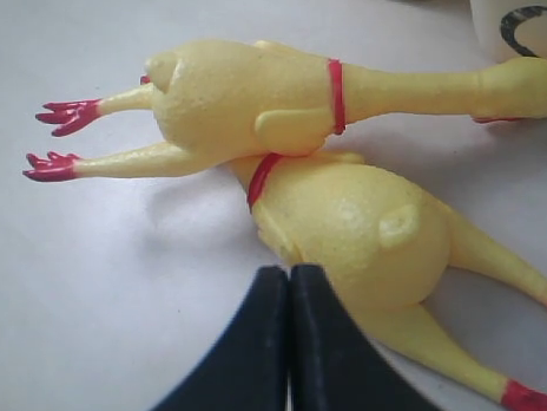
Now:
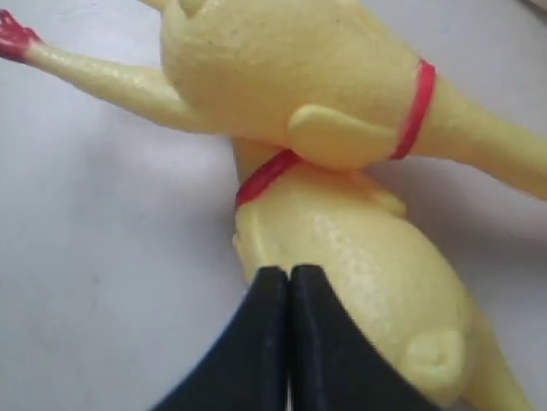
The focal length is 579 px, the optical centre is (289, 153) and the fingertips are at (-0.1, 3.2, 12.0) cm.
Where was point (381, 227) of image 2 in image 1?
[344, 171]
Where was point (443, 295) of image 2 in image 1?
[395, 189]
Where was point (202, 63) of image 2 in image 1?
[183, 115]
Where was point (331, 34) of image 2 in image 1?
[259, 65]
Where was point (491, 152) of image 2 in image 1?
[398, 95]
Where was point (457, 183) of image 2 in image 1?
[405, 136]
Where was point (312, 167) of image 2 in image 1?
[288, 158]
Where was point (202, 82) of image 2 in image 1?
[188, 128]
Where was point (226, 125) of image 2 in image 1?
[218, 153]
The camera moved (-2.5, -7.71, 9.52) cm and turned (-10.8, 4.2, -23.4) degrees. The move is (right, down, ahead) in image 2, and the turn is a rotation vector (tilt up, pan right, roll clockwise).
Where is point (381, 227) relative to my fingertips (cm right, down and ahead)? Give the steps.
In image 1: (344, 171)
Lens distortion: small
With the camera's turn undone = (344, 171) rotated by (10.8, -4.2, 23.4) degrees = (313, 76)
Parallax in y = 76 - 227 = -151 px
Pixels from centre = 76 - 153 = -77 px
Depth = (focal length * move down - pixels from centre * move ahead) / parallax = (579 * (-7.71) - (-77) * 9.52) / (-151) = (-4464.09 - (-733.04)) / (-151) = -3731.05 / (-151) = 24.7 cm
Right of the camera = (x - centre x) * depth / focal length = (381 - 289) * 24.7 / 579 = 3.9 cm
Down from the camera = (y - centre y) * depth / focal length = (227 - 153) * 24.7 / 579 = 3.2 cm
Offset = (right, down, depth) - fingertips = (3.9, 3.2, 24.7) - (-0.1, 3.2, 12.0) = (4.0, 0.0, 12.7) cm
Between the fingers? no
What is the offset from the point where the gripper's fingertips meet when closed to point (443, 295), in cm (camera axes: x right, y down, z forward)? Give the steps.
In image 1: (395, 189)
Lens distortion: small
With the camera's turn undone = (395, 189) rotated by (10.8, -4.2, 23.4) degrees = (352, 113)
Parallax in y = 113 - 295 = -182 px
Pixels from centre = 113 - 153 = -40 px
Depth = (focal length * move down - pixels from centre * move ahead) / parallax = (579 * (-7.71) - (-40) * 9.52) / (-182) = (-4464.09 - (-380.8)) / (-182) = -4083.29 / (-182) = 22.4 cm
Right of the camera = (x - centre x) * depth / focal length = (443 - 289) * 22.4 / 579 = 6.0 cm
Down from the camera = (y - centre y) * depth / focal length = (295 - 153) * 22.4 / 579 = 5.5 cm
Offset = (right, down, depth) - fingertips = (6.0, 5.5, 22.4) - (-0.1, 3.2, 12.0) = (6.1, 2.3, 10.4) cm
Between the fingers? no
